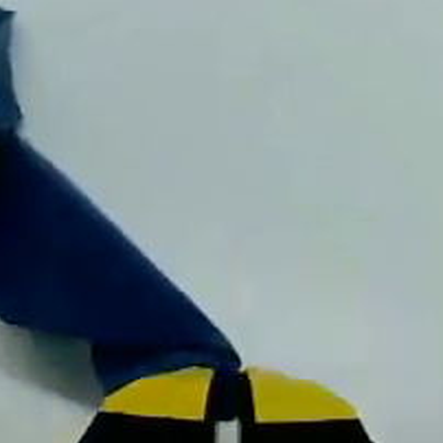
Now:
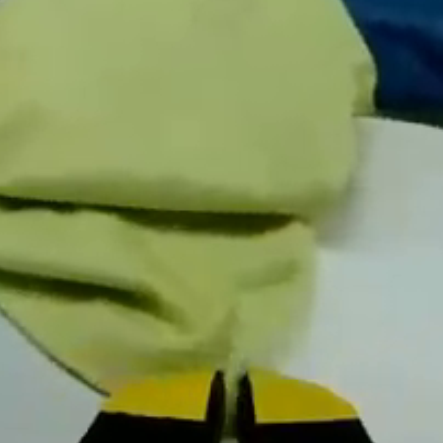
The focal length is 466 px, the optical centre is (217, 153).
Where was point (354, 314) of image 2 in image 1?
out of view
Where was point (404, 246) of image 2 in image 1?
out of view
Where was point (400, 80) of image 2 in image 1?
out of view
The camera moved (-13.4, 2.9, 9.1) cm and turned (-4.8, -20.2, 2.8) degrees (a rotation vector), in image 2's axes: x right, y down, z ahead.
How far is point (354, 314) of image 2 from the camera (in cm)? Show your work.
Match in image 1: out of view, so can't triangulate
Depth by eye: about 12.5 cm
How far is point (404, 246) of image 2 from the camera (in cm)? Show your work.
Match in image 1: out of view, so can't triangulate
Depth by eye: about 13.3 cm
